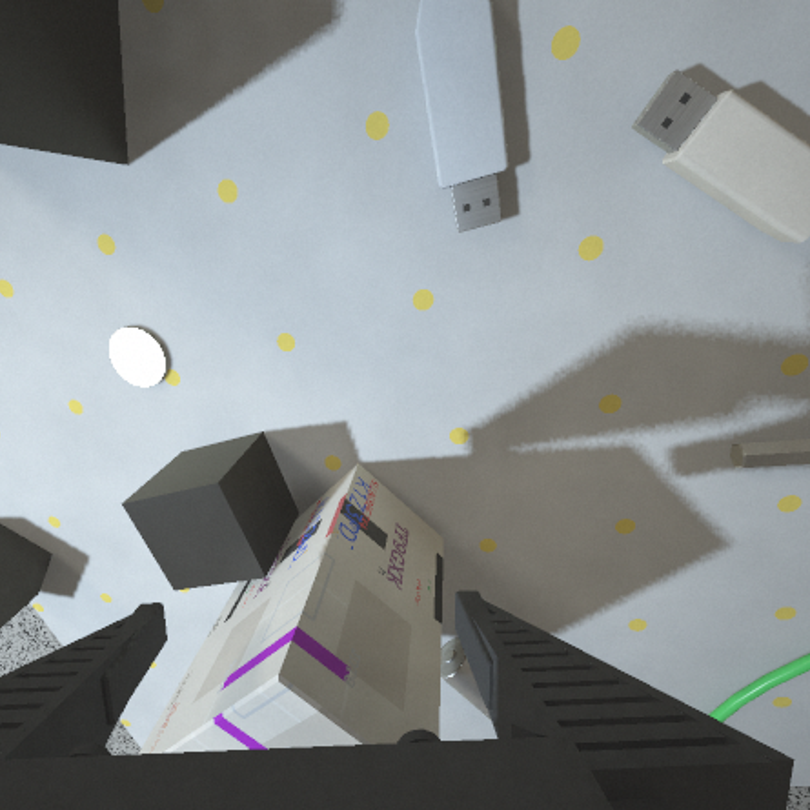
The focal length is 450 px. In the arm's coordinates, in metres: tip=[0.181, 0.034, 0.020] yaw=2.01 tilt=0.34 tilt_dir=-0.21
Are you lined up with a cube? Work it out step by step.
Cube: at (215, 514)
Where the gripper would land: (363, 466)
Error right in the picture: about -0.042 m
Error up in the picture: about 0.001 m
Picture right, in the arm's axes = (cos(yaw), sin(yaw)) = (cos(2.01), sin(2.01)) = (-0.425, 0.905)
Picture up, in the arm's axes = (-sin(yaw), cos(yaw)) = (-0.905, -0.425)
Move = error right * picture right + error up * picture up = -0.042 * (-0.425, 0.905) + 0.001 * (-0.905, -0.425) = (0.017, -0.038) m
Goal = tip + move = (0.181, 0.034) + (0.017, -0.038) = (0.198, -0.004) m
Length of the move = sqrt(0.017^2 + (-0.038)^2) = 0.042 m
Lined up (within 0.02 m)? 0.042 >= 0.02, so no
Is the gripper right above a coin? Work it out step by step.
Coin: at (139, 355)
Where the gripper would land: (363, 466)
Error right in the picture: about -0.083 m
Error up in the picture: about 0.041 m
Picture right, in the arm's axes = (cos(yaw), sin(yaw)) = (cos(2.01), sin(2.01)) = (-0.425, 0.905)
Picture up, in the arm's axes = (-sin(yaw), cos(yaw)) = (-0.905, -0.425)
Move = error right * picture right + error up * picture up = -0.083 * (-0.425, 0.905) + 0.041 * (-0.905, -0.425) = (-0.002, -0.093) m
Goal = tip + move = (0.181, 0.034) + (-0.002, -0.093) = (0.179, -0.059) m
Length of the move = sqrt((-0.002)^2 + (-0.093)^2) = 0.093 m
Lined up (within 0.02 m)? 0.093 >= 0.02, so no
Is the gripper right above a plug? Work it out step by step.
Plug: at (463, 104)
Where the gripper would land: (363, 466)
Error right in the picture: about 0.029 m
Error up in the picture: about 0.110 m
Picture right, in the arm's axes = (cos(yaw), sin(yaw)) = (cos(2.01), sin(2.01)) = (-0.425, 0.905)
Picture up, in the arm's axes = (-sin(yaw), cos(yaw)) = (-0.905, -0.425)
Move = error right * picture right + error up * picture up = 0.029 * (-0.425, 0.905) + 0.110 * (-0.905, -0.425) = (-0.112, -0.021) m
Goal = tip + move = (0.181, 0.034) + (-0.112, -0.021) = (0.069, 0.013) m
Length of the move = sqrt((-0.112)^2 + (-0.021)^2) = 0.114 m
Lined up (within 0.02 m)? 0.114 >= 0.02, so no
